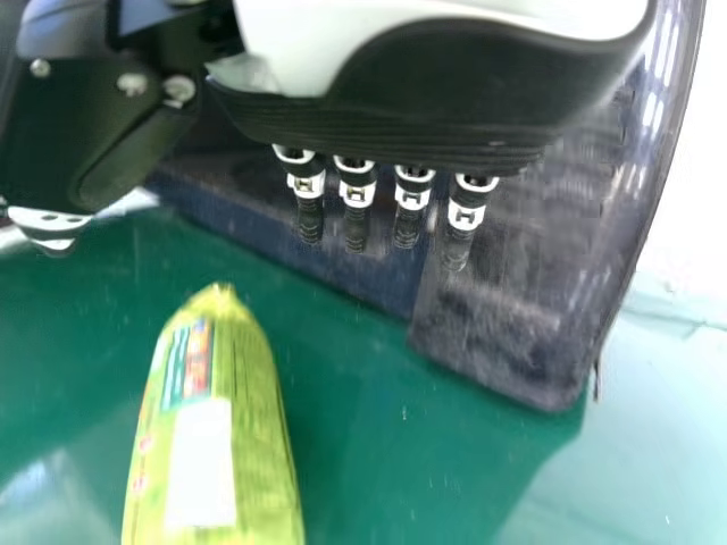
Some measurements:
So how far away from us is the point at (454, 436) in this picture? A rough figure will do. 0.21 m
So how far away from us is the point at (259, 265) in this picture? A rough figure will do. 0.35 m
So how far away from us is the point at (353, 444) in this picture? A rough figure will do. 0.20 m
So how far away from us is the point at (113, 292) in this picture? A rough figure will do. 0.27 m
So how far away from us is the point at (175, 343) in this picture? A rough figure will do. 0.16 m
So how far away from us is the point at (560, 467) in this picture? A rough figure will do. 0.20 m
